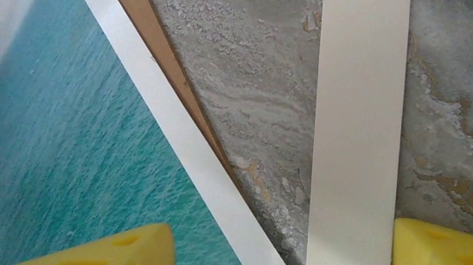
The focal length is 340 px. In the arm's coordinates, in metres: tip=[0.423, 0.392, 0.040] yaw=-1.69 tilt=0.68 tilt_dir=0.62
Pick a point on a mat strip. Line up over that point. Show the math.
Mat strip: pixel (363, 75)
Spot straight below the gripper: (305, 222)
Error right in the image ≈ 0.020 m
Error up in the image ≈ 0.045 m
Image right, in the arm's axes = (cos(yaw), sin(yaw)) = (cos(-1.69), sin(-1.69)) = (-0.119, -0.993)
Image up, in the arm's axes = (-sin(yaw), cos(yaw)) = (0.993, -0.119)
Move = error right · image right + error up · image up = 0.020 · (-0.119, -0.993) + 0.045 · (0.993, -0.119) = (0.042, -0.025) m
Target = tip + move = (0.423, 0.392) + (0.042, -0.025) = (0.465, 0.367) m
Distance to move = √(0.042² + (-0.025)²) = 0.049 m
Lined up already (within 0.02 m)? 0.049 ≥ 0.02, so no
